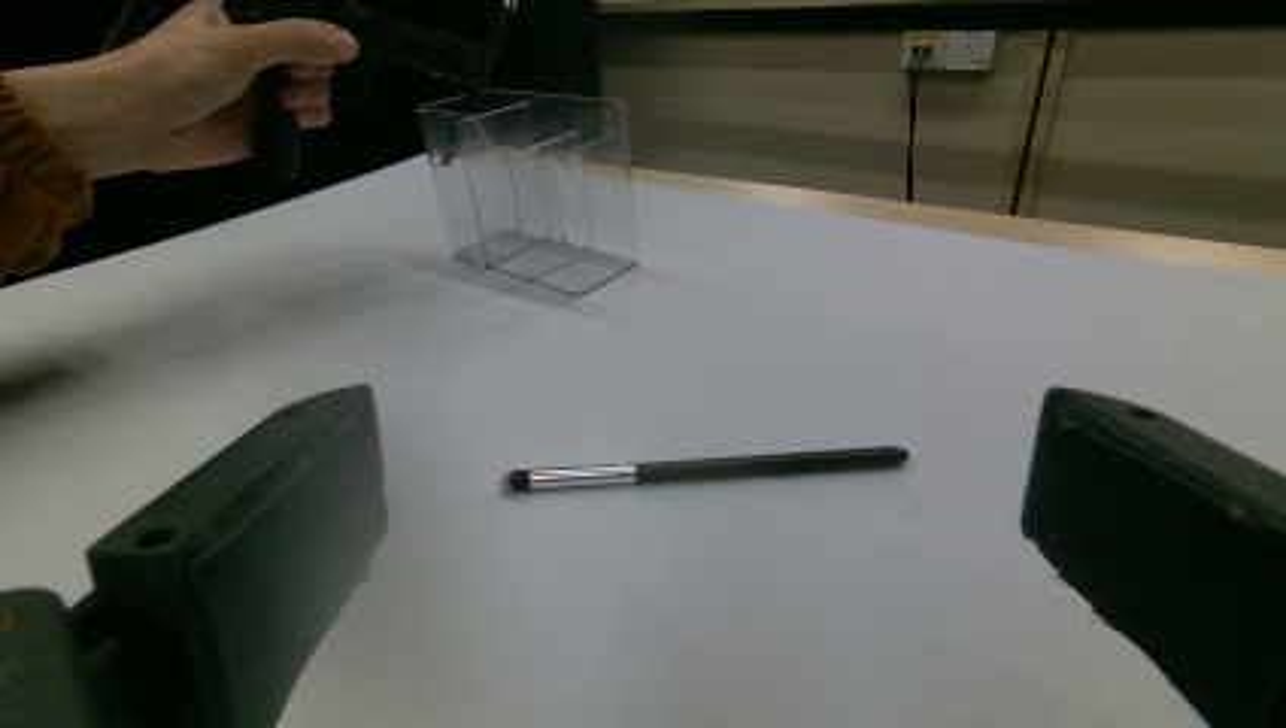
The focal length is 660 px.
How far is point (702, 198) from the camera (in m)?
0.519
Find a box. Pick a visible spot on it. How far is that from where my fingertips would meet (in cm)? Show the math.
Where the fingertips would meet: at (694, 401), depth ~ 11.2 cm
Box: at (532, 189), depth ~ 36.6 cm
Ahead = object depth - fingertip depth = 36.6 - 11.2 = 25.4 cm
Right of the fingertips ~ -7.0 cm
Down from the fingertips ~ -10.3 cm
Distance = sqrt(ahead**2 + right**2 + down**2) = sqrt(25.4**2 + (-7.0)**2 + (-10.3)**2) = 28.3 cm
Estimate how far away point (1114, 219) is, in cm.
130.8
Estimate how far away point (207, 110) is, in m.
0.336
